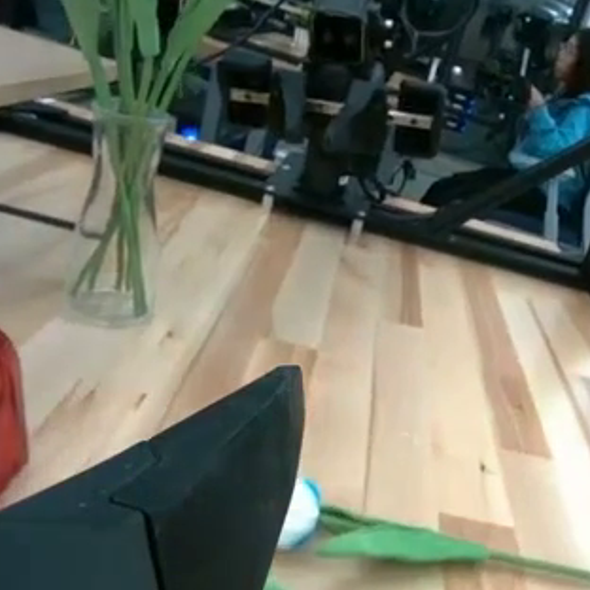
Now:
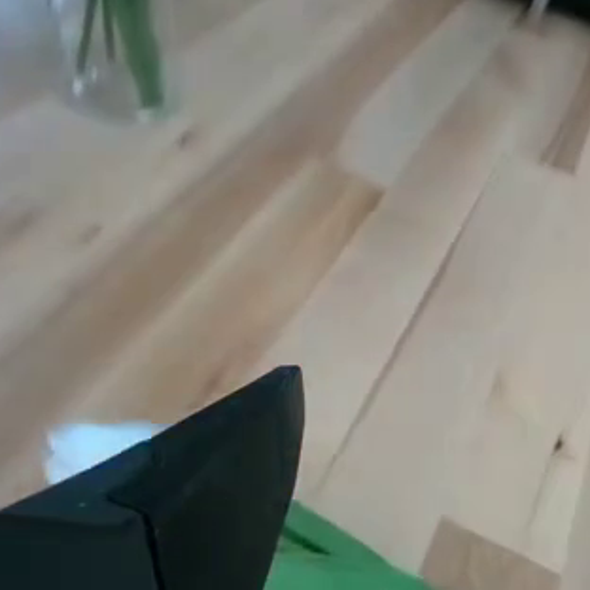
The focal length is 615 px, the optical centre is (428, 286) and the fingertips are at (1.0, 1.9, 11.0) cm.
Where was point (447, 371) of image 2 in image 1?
[404, 443]
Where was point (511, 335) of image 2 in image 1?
[430, 418]
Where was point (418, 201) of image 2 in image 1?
[340, 354]
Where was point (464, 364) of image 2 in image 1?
[412, 438]
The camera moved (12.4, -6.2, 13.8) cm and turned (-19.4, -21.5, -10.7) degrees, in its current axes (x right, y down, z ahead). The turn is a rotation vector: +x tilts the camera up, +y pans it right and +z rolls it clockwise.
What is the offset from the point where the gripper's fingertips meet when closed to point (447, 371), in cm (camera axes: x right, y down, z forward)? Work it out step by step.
In image 1: (404, 443)
Lens distortion: small
With the camera's turn undone = (404, 443) rotated by (19.4, 21.5, 10.7) degrees = (631, 248)
Disparity in x = 631 - 447 = 184 px
Pixels from centre = 631 - 428 = 203 px
Depth = (focal length * move right - pixels from centre * move ahead) / disparity = (615 * 12.4 - 203 * 13.8) / 184 = (7626 - 2801.4) / 184 = 4824.6 / 184 = 26.2 cm
Right of the camera = (x - centre x) * depth / focal length = (447 - 428) * 26.2 / 615 = 0.8 cm
Down from the camera = (y - centre y) * depth / focal length = (371 - 286) * 26.2 / 615 = 3.6 cm
Offset = (right, down, depth) - fingertips = (0.8, 3.6, 26.2) - (1.0, 1.9, 11.0) = (-0.2, 1.7, 15.2) cm
Between the fingers? no
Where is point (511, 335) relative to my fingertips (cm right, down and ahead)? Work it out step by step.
In image 1: (430, 418)
Lens distortion: small
With the camera's turn undone = (430, 418) rotated by (19.4, 21.5, 10.7) degrees = (665, 229)
Disparity in x = 665 - 511 = 154 px
Pixels from centre = 665 - 428 = 237 px
Depth = (focal length * move right - pixels from centre * move ahead) / disparity = (615 * 12.4 - 237 * 13.8) / 154 = (7626 - 3270.6) / 154 = 4355.4 / 154 = 28.3 cm
Right of the camera = (x - centre x) * depth / focal length = (511 - 428) * 28.3 / 615 = 3.8 cm
Down from the camera = (y - centre y) * depth / focal length = (335 - 286) * 28.3 / 615 = 2.3 cm
Offset = (right, down, depth) - fingertips = (3.8, 2.3, 28.3) - (1.0, 1.9, 11.0) = (2.8, 0.4, 17.3) cm
Between the fingers? no
